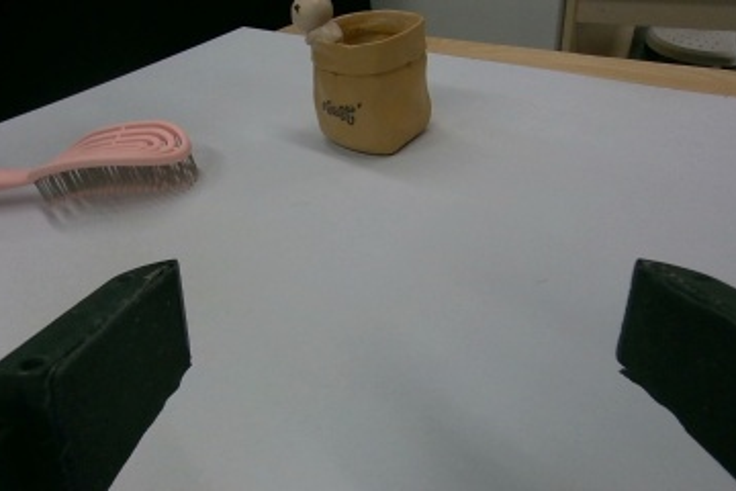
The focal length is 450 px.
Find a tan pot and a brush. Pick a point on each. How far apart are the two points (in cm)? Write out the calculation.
Tan pot: pixel (373, 99), depth ≈ 28.4 cm
Brush: pixel (131, 158), depth ≈ 30.2 cm
Offset in the image plane ≈ 16.7 cm
Depth offset = 30.2 - 28.4 = 1.8 cm
Distance = √(offset in the image plane² + depth offset²) = √(16.7² + 1.8²) = 16.8 cm
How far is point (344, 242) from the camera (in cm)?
24.8
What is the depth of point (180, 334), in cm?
8.8
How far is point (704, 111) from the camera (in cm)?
29.2
